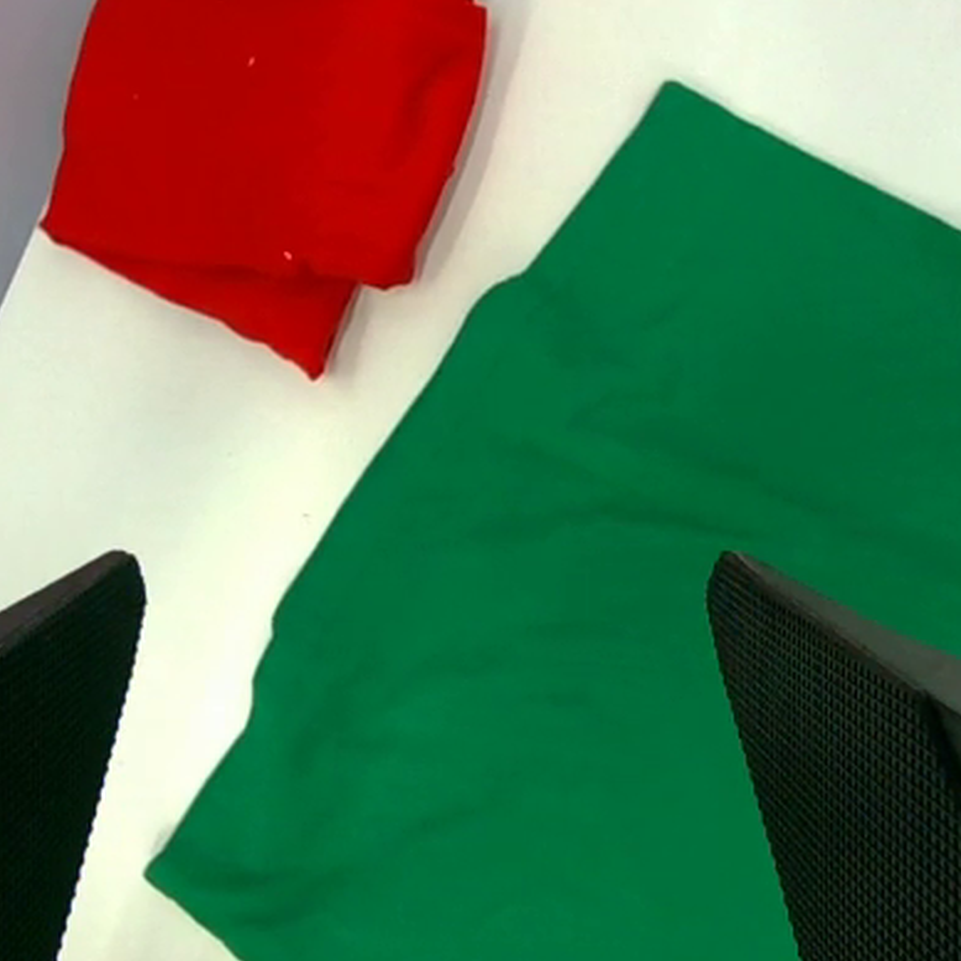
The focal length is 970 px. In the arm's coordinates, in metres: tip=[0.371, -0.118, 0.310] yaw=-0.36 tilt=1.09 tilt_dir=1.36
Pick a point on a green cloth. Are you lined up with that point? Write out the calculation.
Green cloth: at (473, 838)
Where the gripper would land if lowered straight down: (618, 627)
Error right in the picture: about -0.069 m
Error up in the picture: about -0.092 m
Picture right, in the arm's axes = (cos(yaw), sin(yaw)) = (cos(-0.36), sin(-0.36)) = (0.936, -0.352)
Picture up, in the arm's axes = (-sin(yaw), cos(yaw)) = (0.352, 0.936)
Move = error right * picture right + error up * picture up = -0.069 * (0.936, -0.352) + (-0.092) * (0.352, 0.936) = (-0.097, -0.062) m
New position = tip + move = (0.371, -0.118) + (-0.097, -0.062) = (0.274, -0.180) m
Distance to move = sqrt((-0.097)^2 + (-0.062)^2) = 0.115 m
Lined up (within 0.02 m)? 0.115 >= 0.02, so no
